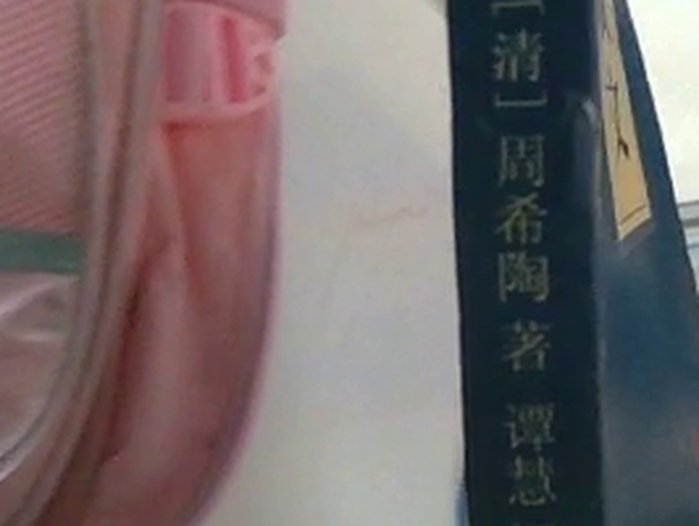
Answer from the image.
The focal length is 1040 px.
Pixel x=424, y=22 sits 20 inches from the camera.
Comparing pixel x=384, y=393 with pixel x=476, y=332, the object at greater depth is pixel x=384, y=393.
Relative to pixel x=587, y=277, pixel x=164, y=280 is further back by 9 inches.
Measured from the camera, pixel x=245, y=106 is 12 inches away.
The distance of pixel x=589, y=222 from pixel x=245, y=106 is about 10 inches.
